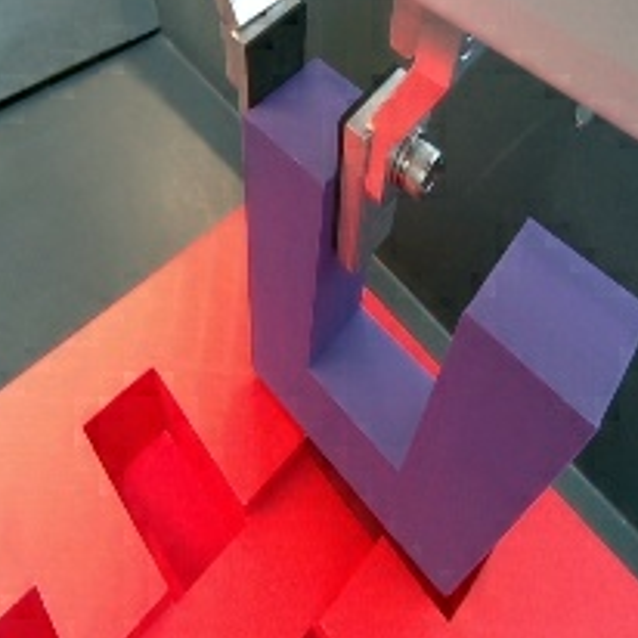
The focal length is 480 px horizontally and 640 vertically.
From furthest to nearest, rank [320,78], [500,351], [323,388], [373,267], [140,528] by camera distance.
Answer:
[373,267], [140,528], [323,388], [320,78], [500,351]

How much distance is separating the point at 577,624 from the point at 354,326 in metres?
0.113

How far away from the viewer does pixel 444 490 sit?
0.146 meters

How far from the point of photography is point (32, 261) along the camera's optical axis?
286mm

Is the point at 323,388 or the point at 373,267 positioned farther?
the point at 373,267

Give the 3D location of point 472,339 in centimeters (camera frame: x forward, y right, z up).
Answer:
(11.2, 3.5, -0.3)

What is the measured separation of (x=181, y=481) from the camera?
0.230m

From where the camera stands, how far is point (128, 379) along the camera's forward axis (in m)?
0.202

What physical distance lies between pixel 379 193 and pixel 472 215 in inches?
6.84

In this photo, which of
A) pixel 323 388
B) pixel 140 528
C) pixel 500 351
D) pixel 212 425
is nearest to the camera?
pixel 500 351

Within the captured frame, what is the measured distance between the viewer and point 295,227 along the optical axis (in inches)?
5.47

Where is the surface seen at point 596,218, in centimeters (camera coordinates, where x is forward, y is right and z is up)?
(23.6, 13.2, 3.6)

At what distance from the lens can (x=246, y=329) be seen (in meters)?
0.220

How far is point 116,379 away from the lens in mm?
201

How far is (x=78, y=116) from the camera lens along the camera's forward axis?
34.9cm

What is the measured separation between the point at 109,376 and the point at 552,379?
0.554 feet

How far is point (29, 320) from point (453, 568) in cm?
24.3

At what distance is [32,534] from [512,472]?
0.161 m

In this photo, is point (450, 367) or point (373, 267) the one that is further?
point (373, 267)

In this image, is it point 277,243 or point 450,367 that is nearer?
point 450,367

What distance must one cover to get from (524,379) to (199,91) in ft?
1.119

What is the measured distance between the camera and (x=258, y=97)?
0.134m

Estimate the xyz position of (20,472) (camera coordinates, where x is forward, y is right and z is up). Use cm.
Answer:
(17.8, -11.4, -4.4)
